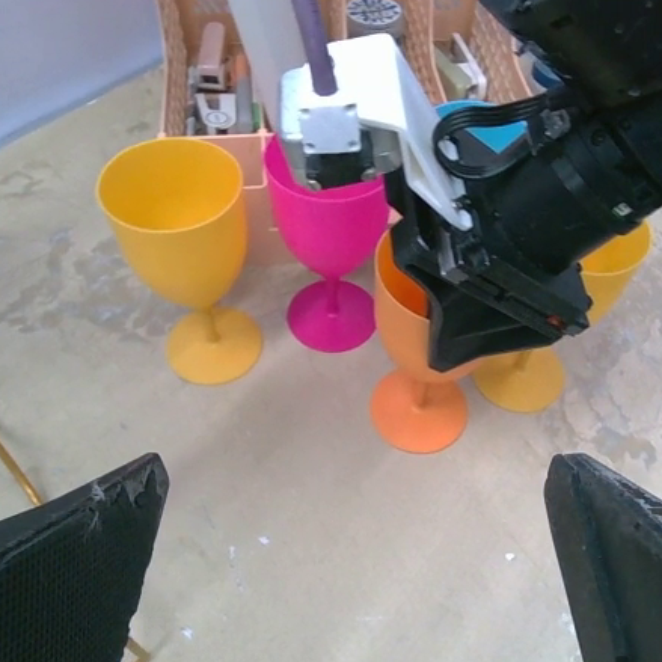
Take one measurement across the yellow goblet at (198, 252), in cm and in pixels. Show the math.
Physical span ≈ 18.1 cm
Edges: (150, 141), (249, 368)
Apparent span = √((249 - 150)² + (368 - 141)²) = 248 px
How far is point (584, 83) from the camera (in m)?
0.201
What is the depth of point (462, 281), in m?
0.263
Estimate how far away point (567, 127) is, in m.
0.239
